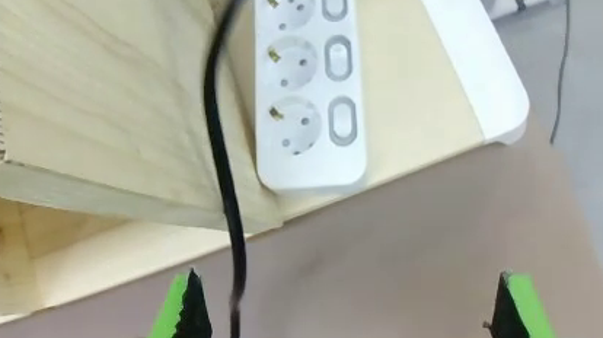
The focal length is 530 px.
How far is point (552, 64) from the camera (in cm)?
135.3
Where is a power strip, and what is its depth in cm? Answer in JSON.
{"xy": [309, 82], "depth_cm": 33.9}
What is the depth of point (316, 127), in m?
0.33
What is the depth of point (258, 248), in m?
0.41
